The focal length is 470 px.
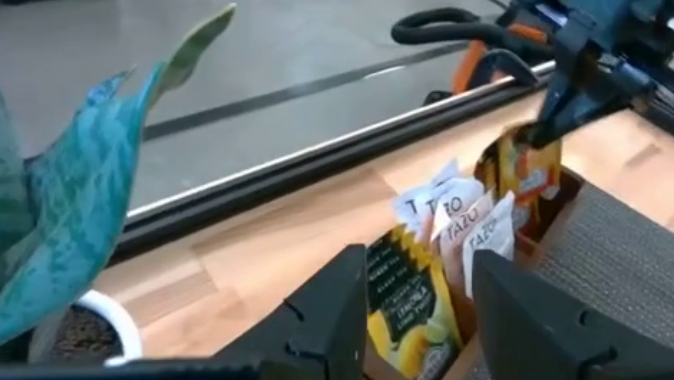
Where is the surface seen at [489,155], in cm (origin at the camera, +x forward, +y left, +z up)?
(33.3, -11.3, 2.5)

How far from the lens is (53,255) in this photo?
11.7cm

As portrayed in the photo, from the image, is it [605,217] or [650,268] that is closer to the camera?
[650,268]

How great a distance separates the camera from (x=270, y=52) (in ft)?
7.435

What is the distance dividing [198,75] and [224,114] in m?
0.299

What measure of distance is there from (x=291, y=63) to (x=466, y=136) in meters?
1.850

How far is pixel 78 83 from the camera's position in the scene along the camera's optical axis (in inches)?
75.33

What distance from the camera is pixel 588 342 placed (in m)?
0.062

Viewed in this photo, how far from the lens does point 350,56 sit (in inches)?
92.43

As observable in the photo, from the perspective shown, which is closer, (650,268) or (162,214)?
(162,214)

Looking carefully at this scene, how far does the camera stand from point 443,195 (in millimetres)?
300

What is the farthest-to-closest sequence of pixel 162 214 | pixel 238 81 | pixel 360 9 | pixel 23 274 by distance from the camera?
pixel 360 9
pixel 238 81
pixel 162 214
pixel 23 274

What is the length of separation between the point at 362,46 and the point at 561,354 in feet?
8.201

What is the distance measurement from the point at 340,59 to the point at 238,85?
21.77 inches

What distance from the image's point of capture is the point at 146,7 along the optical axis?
2.416m

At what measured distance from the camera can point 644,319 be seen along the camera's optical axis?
0.343 metres

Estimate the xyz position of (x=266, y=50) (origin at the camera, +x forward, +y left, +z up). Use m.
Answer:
(2.273, 0.335, 0.670)

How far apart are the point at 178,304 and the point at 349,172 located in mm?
181

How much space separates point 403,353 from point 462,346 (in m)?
0.061

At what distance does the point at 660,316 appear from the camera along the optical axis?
34.7 cm

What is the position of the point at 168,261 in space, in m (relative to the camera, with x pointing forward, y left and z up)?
(0.333, 0.115, -0.049)

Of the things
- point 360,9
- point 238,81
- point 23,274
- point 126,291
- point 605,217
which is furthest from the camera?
point 360,9
